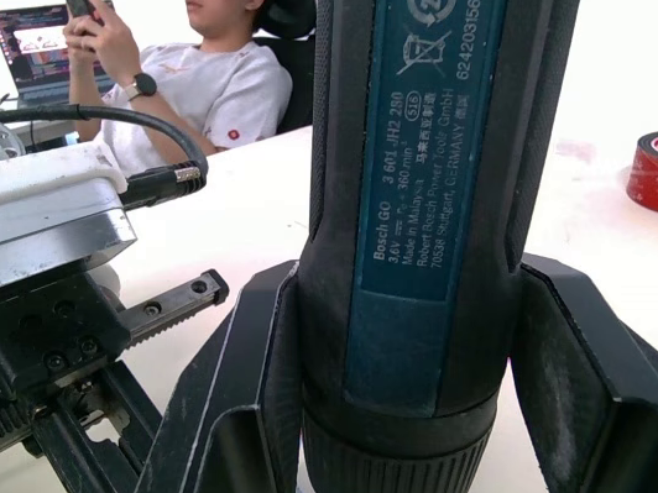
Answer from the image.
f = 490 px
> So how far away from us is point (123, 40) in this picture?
It's roughly 88 cm from the lens.
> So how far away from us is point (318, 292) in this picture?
It's roughly 8 cm from the lens.
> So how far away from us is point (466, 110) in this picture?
It's roughly 6 cm from the lens.
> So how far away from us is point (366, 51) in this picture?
It's roughly 6 cm from the lens.
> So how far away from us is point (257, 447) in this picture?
It's roughly 6 cm from the lens.
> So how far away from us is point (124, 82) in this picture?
It's roughly 91 cm from the lens.
